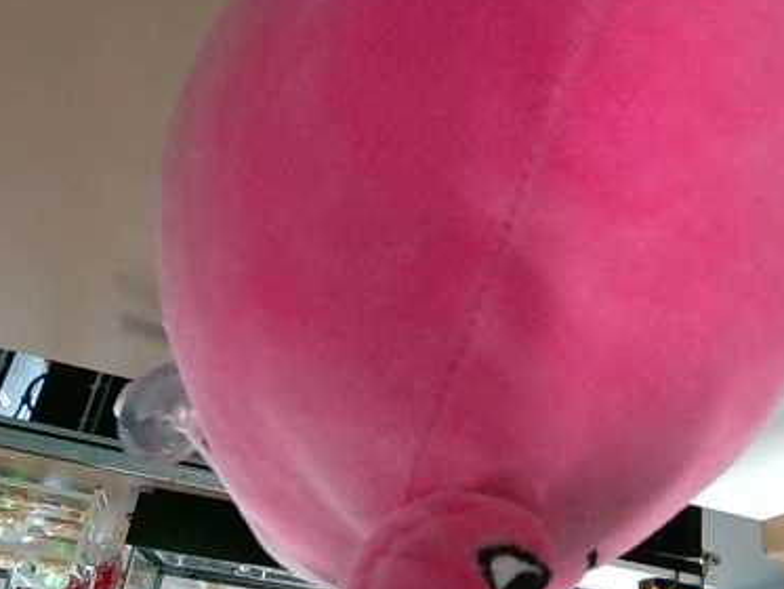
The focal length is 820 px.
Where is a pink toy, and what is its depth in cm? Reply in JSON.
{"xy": [520, 154], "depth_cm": 12.3}
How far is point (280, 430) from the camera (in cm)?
13.4
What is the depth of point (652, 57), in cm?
12.6
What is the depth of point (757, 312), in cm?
14.1
